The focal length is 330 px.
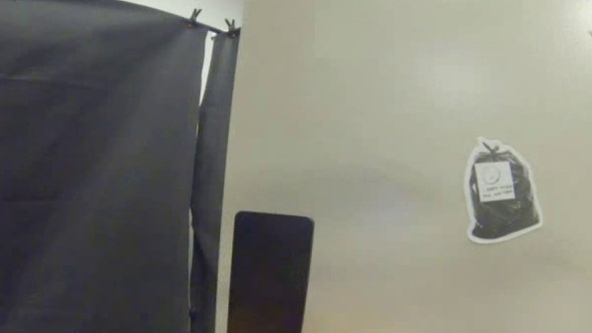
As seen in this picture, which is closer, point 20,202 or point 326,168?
point 326,168

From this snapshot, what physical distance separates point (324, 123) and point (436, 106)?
0.066 m

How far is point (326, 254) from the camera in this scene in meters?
0.156

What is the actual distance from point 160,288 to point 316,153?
0.513 m

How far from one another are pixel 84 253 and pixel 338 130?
0.538 metres

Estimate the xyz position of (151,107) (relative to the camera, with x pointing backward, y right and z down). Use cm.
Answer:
(-59.5, -28.2, -14.9)

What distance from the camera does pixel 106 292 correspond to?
45.9 cm

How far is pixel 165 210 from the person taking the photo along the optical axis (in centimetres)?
55.6

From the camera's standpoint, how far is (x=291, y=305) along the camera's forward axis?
11.0 centimetres

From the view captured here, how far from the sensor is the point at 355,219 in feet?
0.525

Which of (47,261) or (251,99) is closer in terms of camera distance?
(251,99)

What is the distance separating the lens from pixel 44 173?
43.6cm

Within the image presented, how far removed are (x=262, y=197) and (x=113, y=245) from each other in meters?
0.471

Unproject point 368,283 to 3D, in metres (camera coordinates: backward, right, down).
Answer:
(-0.150, 0.038, 0.065)

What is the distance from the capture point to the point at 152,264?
519 millimetres

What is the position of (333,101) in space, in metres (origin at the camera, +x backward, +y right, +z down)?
(-0.178, 0.022, -0.042)

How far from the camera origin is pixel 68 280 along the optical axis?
1.435ft

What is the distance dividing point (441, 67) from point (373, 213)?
0.368 ft

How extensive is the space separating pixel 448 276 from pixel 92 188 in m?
0.598

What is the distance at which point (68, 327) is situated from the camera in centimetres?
40.7
